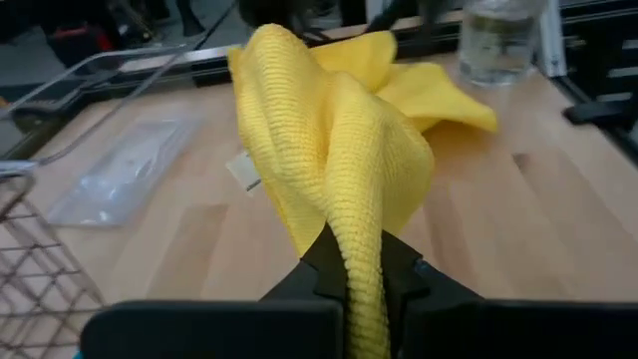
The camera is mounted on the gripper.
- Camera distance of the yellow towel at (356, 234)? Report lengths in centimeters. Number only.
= 8.4
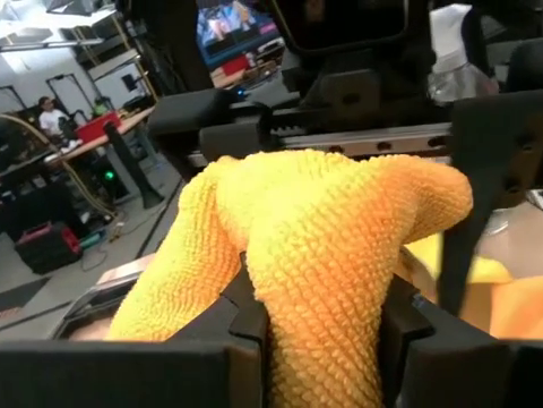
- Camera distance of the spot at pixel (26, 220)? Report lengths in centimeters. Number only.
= 390.2
